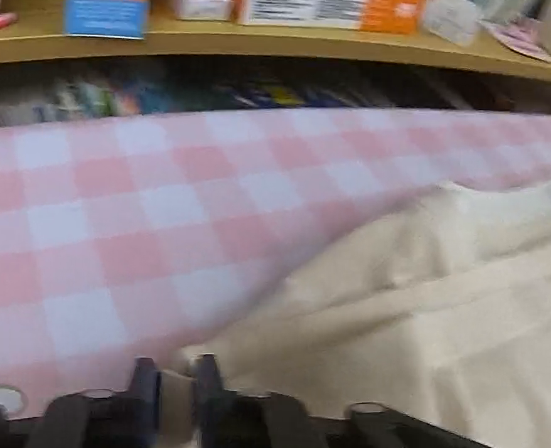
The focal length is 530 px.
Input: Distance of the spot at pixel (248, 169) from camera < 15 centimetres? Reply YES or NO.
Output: NO
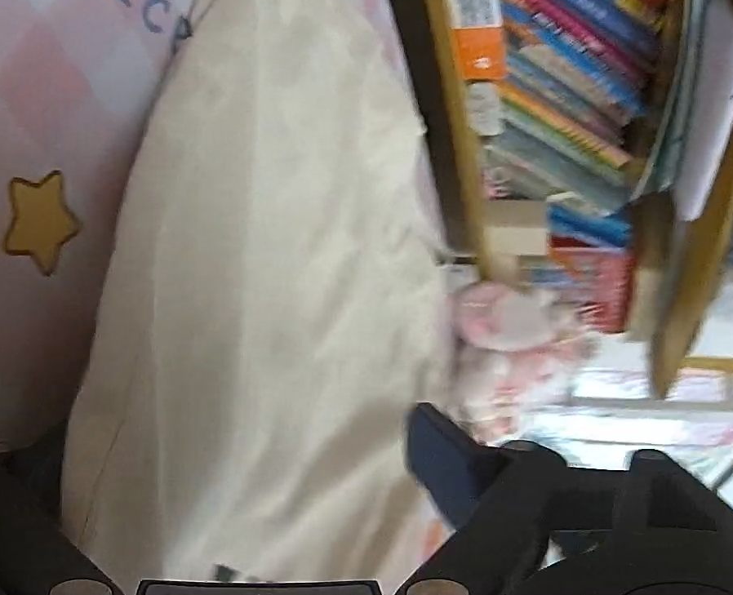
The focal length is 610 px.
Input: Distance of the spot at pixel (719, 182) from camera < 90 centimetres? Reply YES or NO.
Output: YES
